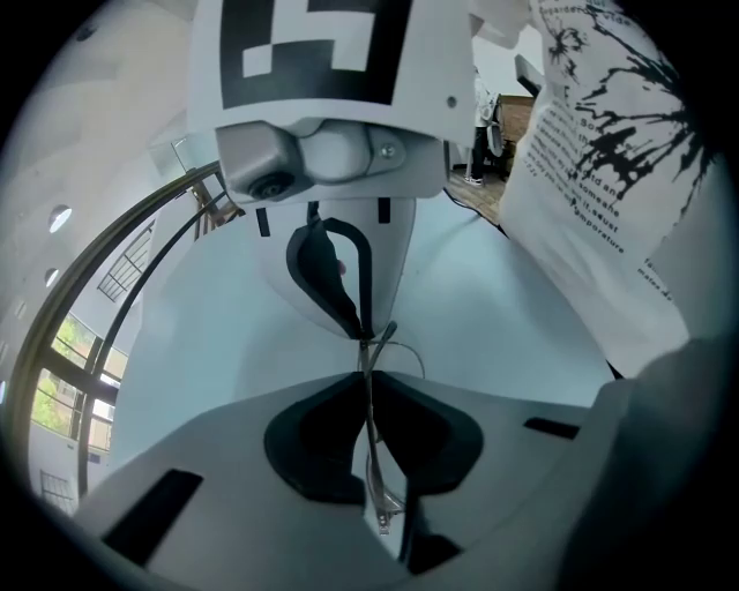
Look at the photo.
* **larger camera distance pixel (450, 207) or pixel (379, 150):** pixel (450, 207)
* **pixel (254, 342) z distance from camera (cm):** 17.5
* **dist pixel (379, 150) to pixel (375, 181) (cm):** 1.8
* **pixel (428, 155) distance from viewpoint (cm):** 8.0
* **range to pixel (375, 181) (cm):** 8.9
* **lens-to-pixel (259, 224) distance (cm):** 9.9
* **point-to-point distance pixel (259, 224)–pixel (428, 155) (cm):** 11.2
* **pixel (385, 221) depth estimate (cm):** 10.1
